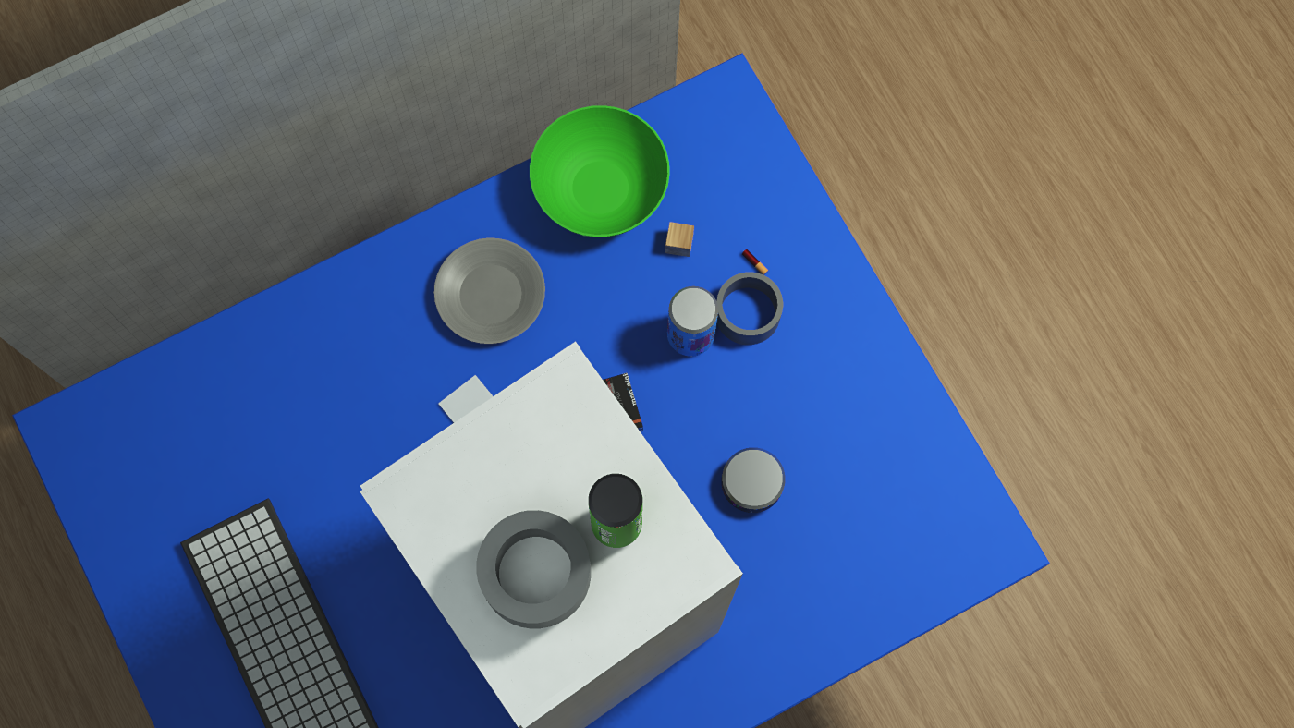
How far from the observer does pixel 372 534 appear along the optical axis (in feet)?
7.707

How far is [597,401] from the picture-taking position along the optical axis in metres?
1.846

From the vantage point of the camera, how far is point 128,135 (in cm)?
227.9

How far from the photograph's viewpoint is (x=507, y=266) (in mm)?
2444

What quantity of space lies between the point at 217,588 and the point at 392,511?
23.69 inches

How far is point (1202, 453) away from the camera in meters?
3.131

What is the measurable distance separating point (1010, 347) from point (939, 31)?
640 mm

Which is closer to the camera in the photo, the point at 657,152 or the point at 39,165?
the point at 39,165

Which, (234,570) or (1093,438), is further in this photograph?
(1093,438)

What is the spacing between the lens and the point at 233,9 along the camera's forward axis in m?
2.134

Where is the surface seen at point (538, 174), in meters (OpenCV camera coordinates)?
(-0.152, -0.266, 2.438)

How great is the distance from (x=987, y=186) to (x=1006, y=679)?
0.915 metres

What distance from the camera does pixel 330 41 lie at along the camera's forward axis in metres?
2.323

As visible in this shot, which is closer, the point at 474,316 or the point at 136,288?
the point at 474,316

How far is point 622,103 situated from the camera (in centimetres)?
303.1

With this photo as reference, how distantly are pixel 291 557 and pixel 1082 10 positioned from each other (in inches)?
75.61

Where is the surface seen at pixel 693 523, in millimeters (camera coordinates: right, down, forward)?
(49, 166, 1812)
